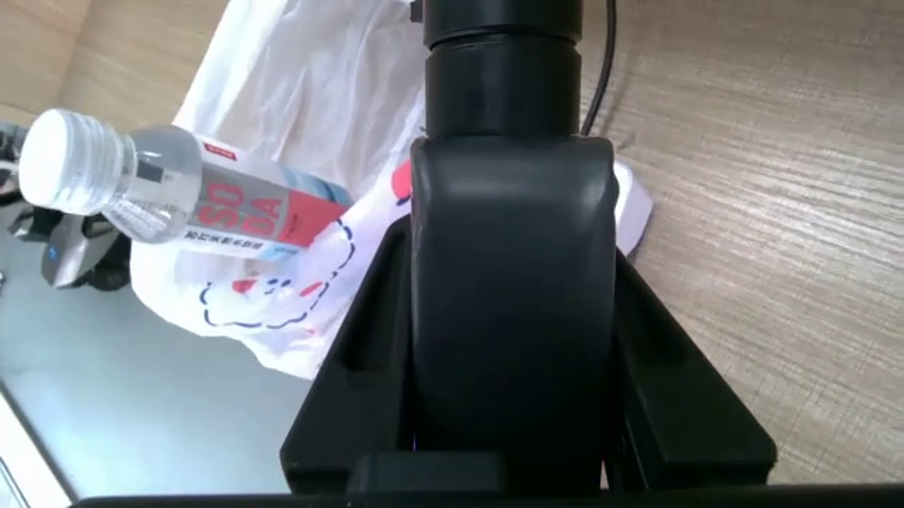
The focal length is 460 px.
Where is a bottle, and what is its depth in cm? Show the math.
Position in the image: (192, 195)
Edge pixels: (163, 241), (200, 138)
Span in pixels = sqrt((200 - 163)^2 + (241 - 138)^2) = 109 px
True span: about 5.0 cm
Depth = focal length * true span / span in pixels = 460 * 5.0 / 109 = 21.1 cm
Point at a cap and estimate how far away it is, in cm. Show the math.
Position in the image: (74, 148)
Edge pixels: (60, 209), (83, 115)
Span in pixels = sqrt((83 - 60)^2 + (209 - 115)^2) = 97 px
True span: about 3.8 cm
Depth = focal length * true span / span in pixels = 460 * 3.8 / 97 = 18.0 cm
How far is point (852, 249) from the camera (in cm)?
21.4
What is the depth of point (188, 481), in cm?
143.9
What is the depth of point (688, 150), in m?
0.251
